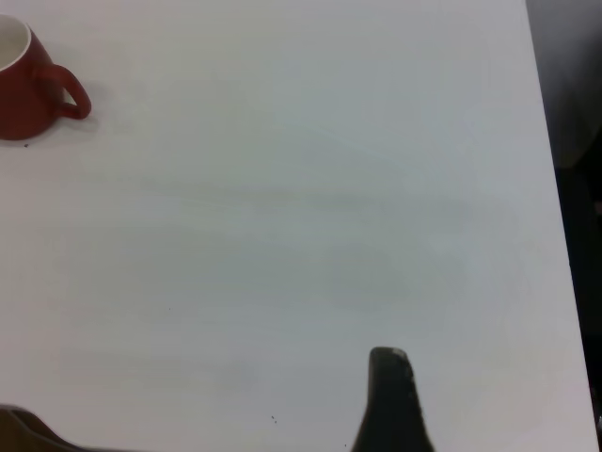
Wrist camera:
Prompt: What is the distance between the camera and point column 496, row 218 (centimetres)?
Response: 53.8 cm

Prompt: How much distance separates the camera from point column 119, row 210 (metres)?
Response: 0.528 m

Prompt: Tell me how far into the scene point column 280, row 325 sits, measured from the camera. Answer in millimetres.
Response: 480 mm

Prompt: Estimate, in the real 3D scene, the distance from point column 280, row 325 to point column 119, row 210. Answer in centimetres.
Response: 18.5 cm

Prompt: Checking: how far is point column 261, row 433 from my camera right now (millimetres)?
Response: 438 mm

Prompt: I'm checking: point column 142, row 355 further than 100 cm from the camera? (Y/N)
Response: N

